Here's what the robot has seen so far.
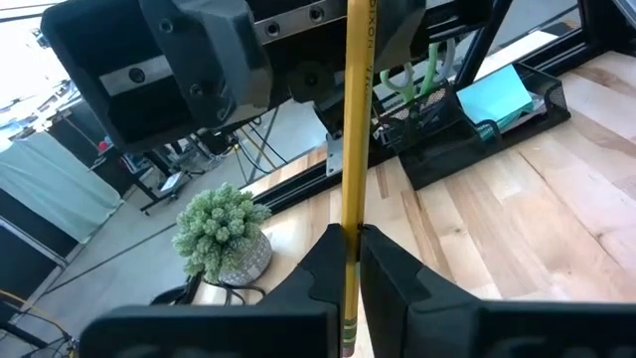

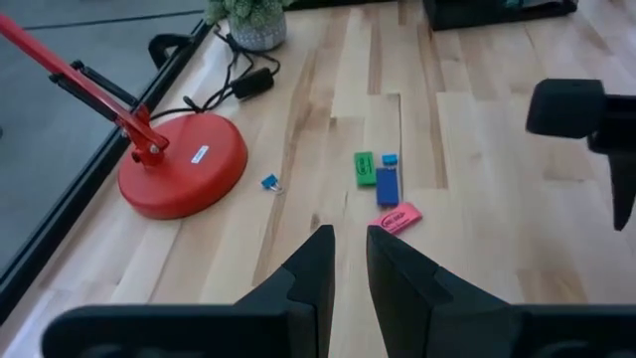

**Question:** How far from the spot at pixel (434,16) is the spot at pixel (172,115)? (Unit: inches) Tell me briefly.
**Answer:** 17 in or so.

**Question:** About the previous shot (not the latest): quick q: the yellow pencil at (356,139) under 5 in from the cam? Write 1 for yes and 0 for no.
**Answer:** 1

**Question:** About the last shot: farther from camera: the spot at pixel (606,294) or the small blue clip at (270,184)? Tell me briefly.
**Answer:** The small blue clip at (270,184) is the more distant one.

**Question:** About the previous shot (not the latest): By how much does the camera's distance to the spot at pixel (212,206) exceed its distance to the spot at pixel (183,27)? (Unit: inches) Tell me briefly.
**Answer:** It's 13 in farther away.

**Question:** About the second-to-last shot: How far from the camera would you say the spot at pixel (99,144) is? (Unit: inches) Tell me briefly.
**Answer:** About 151 in.

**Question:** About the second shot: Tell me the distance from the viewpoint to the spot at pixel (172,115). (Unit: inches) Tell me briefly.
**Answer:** 18 in, roughly.

